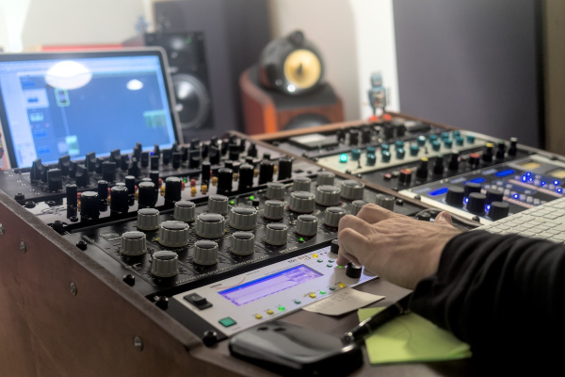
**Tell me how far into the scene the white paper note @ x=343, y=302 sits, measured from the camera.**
About 33.2 in.

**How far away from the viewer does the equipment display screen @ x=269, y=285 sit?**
About 34.3 in.

